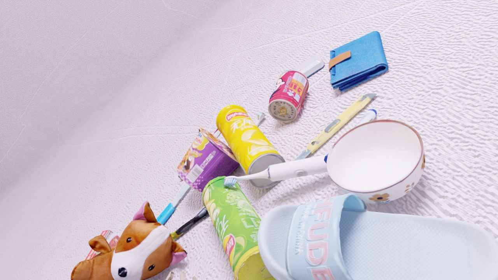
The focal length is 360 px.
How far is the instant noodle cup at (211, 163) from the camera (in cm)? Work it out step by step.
Opposite edges: (223, 142), (190, 186)
Actual span across the view ≈ 11.0 cm
Apparent span = √((223 − 190)² + (186 − 142)²) = 55 px
Distance = focal length × actual span / apparent span = 360 × 11.0 / 55 = 72.0 cm
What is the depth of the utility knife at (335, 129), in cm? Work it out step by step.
Opposite edges: (297, 159), (371, 93)
Actual span across the view ≈ 16.9 cm
Apparent span = √((371 − 297)² + (159 − 93)²) = 99 px
Distance = focal length × actual span / apparent span = 360 × 16.9 / 99 = 61.5 cm
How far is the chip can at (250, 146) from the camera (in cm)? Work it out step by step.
Opposite edges: (224, 107), (276, 184)
Actual span across the view ≈ 17.6 cm
Apparent span = √((276 − 224)² + (184 − 107)²) = 93 px
Distance = focal length × actual span / apparent span = 360 × 17.6 / 93 = 68.1 cm
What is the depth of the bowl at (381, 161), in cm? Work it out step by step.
Opposite edges: (326, 161), (425, 161)
Actual span across the view ≈ 12.2 cm
Apparent span = 425 − 326 = 99 px
Distance = focal length × actual span / apparent span = 360 × 12.2 / 99 = 44.4 cm
